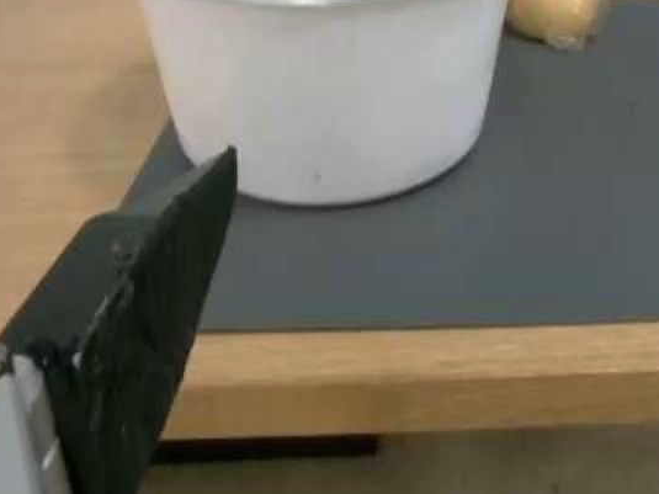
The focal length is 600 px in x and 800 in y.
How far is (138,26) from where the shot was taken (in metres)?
0.545

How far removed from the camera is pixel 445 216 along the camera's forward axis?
313mm

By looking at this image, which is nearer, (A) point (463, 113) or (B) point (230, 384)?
(B) point (230, 384)

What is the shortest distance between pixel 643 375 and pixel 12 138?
1.255 feet

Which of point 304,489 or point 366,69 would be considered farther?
point 304,489

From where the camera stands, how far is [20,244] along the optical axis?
0.329 m

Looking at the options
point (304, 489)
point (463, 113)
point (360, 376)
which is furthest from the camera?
point (304, 489)

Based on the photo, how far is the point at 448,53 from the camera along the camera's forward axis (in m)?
0.293

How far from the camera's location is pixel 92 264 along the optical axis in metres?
0.096

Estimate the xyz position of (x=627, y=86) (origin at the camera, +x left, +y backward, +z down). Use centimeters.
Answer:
(-21.7, -40.4, -8.7)

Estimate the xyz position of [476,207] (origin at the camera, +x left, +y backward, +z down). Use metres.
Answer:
(-0.080, -0.315, -0.016)

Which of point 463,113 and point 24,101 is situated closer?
point 463,113

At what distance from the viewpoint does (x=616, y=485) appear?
1.141 meters

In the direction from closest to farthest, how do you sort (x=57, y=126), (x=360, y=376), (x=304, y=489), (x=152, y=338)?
(x=152, y=338), (x=360, y=376), (x=57, y=126), (x=304, y=489)

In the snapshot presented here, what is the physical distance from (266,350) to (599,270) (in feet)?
0.515

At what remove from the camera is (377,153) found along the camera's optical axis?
309 millimetres

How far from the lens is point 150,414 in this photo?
101 mm

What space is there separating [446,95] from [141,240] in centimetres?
23.6

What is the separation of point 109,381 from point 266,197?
24.1 centimetres

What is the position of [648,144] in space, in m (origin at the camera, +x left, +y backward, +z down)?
(-0.198, -0.344, -0.047)

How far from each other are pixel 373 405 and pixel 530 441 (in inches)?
42.24

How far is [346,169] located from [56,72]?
282mm

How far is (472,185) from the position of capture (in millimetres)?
330
